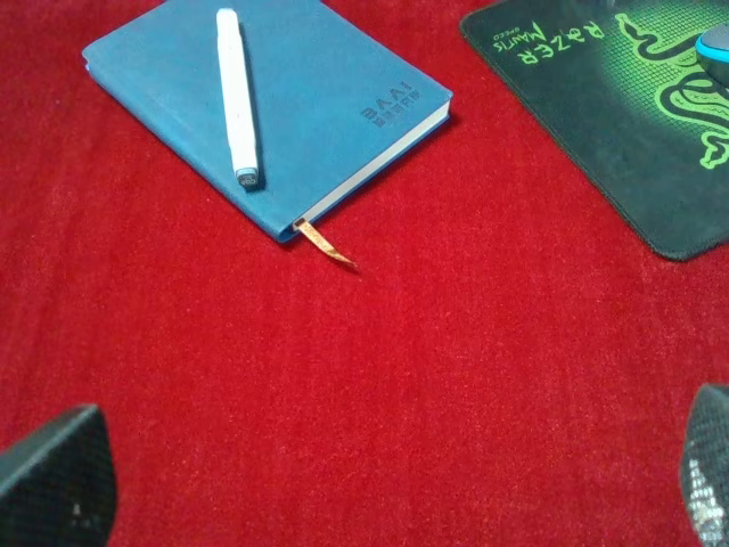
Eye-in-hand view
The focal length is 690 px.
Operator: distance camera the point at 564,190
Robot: 43.4 centimeters
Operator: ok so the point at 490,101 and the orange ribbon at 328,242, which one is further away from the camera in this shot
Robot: the point at 490,101
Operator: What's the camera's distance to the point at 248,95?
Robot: 45.2 centimeters
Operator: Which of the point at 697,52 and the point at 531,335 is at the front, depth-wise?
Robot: the point at 531,335
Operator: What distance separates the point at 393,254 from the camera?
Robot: 40.5 centimeters
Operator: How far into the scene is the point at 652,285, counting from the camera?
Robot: 39.9 centimeters
